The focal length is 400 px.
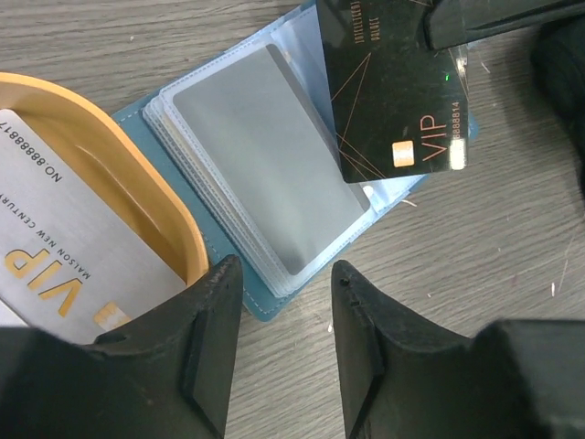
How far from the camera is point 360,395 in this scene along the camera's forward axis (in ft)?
0.279

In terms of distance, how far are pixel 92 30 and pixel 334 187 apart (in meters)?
0.116

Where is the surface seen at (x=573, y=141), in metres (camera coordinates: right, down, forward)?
(0.183, -0.051, 0.256)

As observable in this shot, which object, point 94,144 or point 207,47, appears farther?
point 207,47

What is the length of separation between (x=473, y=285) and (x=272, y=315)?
12.5cm

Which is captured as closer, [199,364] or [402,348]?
[402,348]

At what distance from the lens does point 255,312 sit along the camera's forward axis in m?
0.167

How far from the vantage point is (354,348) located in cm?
9.3

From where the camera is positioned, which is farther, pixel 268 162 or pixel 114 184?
pixel 268 162

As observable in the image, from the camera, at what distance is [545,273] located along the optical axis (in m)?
0.247

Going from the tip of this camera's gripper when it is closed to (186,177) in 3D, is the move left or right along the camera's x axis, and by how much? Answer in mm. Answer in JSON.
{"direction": "left", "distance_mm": 39}

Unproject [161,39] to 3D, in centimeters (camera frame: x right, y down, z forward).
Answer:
(-5.4, -7.4, 16.1)

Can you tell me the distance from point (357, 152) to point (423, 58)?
44mm

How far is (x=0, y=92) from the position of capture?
0.366 ft

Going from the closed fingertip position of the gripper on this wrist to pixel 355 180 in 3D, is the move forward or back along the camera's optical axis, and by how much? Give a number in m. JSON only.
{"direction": "forward", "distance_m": 0.027}

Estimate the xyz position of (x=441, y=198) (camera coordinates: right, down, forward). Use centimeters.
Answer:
(8.2, -1.1, 21.6)

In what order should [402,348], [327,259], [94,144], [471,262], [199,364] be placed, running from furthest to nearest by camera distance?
1. [471,262]
2. [327,259]
3. [94,144]
4. [199,364]
5. [402,348]

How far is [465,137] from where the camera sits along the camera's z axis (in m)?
0.157

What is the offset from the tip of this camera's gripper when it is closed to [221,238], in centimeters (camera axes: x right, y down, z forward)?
(-2.6, -1.1, 1.1)

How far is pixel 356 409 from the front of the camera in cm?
8.9

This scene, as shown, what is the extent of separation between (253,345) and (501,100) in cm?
19.7

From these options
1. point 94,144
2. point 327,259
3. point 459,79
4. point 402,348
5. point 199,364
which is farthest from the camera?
point 327,259

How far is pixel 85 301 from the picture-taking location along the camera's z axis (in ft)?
0.441

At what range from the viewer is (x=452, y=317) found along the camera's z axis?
219 mm

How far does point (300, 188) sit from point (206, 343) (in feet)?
0.315

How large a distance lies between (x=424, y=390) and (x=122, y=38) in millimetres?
164

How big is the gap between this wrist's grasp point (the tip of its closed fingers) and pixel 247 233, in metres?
0.023
